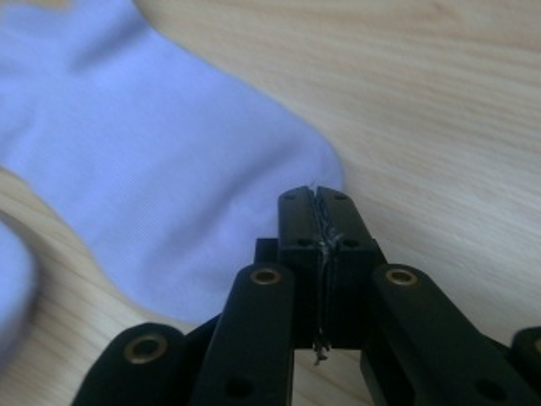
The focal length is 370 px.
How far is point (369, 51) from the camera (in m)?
0.141
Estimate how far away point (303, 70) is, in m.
0.143
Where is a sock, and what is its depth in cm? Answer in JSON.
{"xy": [159, 153], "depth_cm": 14.1}
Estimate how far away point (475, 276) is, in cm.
11.3
